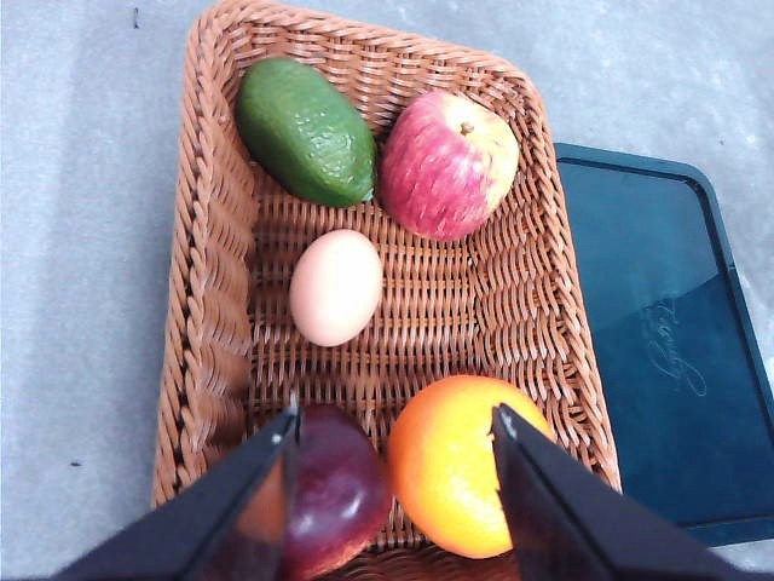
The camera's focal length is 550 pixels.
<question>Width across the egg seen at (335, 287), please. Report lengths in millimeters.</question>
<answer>The estimated width of the egg seen at (335, 287) is 45 mm.</answer>
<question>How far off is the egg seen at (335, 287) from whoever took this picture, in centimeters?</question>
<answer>The distance from the camera to the egg seen at (335, 287) is 25.6 cm.</answer>
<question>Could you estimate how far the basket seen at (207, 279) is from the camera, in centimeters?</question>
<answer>The camera is separated from the basket seen at (207, 279) by 22.8 cm.</answer>
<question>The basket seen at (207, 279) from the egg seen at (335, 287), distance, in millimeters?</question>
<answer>The distance of the basket seen at (207, 279) from the egg seen at (335, 287) is about 57 mm.</answer>
